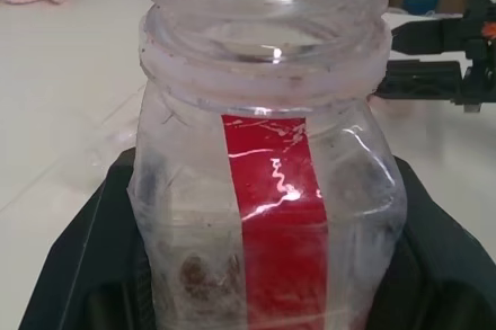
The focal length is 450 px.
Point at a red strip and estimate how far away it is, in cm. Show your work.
Location: (281, 204)
Endpoints: (244, 251), (327, 242)
Span in pixels = sqrt((327 - 244)**2 + (251 - 242)**2) = 83 px
Real span ~ 1.1 cm
Distance = focal length * real span / span in pixels = 450 * 1.1 / 83 = 6.0 cm
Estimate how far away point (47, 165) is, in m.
0.31
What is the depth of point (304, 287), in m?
0.06
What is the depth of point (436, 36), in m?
0.29
